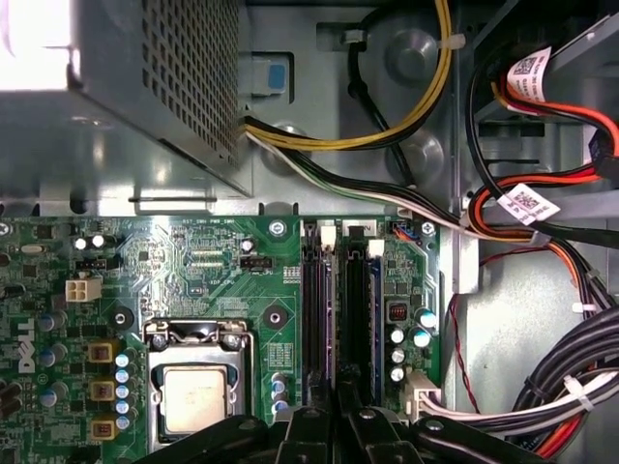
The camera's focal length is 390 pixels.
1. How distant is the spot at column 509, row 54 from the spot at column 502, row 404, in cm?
17.1 cm
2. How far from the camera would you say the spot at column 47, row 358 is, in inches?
7.2 in
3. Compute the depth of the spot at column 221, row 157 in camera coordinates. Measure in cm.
12.5 cm
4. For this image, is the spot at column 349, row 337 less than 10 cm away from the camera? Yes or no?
no
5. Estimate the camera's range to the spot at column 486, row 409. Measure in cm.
20.1 cm
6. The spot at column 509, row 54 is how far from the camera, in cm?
13.2 cm
